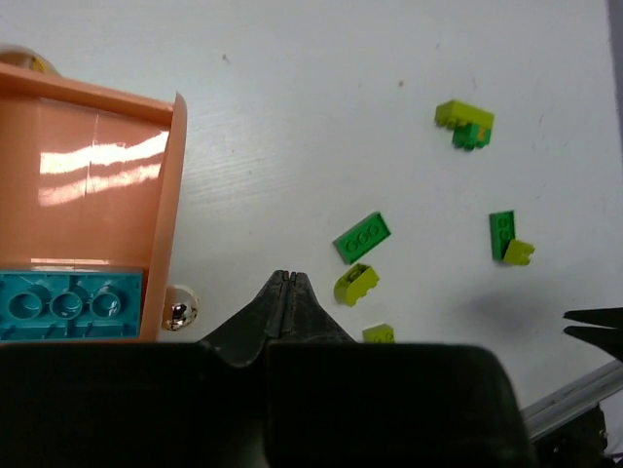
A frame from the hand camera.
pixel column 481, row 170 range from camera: 50.4 cm
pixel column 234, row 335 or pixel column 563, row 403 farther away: pixel column 563, row 403
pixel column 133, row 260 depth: 19.8 cm
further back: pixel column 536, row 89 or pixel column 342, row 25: pixel column 536, row 89
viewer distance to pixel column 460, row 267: 50.2 cm
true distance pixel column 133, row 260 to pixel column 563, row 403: 67.2 cm
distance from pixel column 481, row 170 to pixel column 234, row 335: 50.1 cm
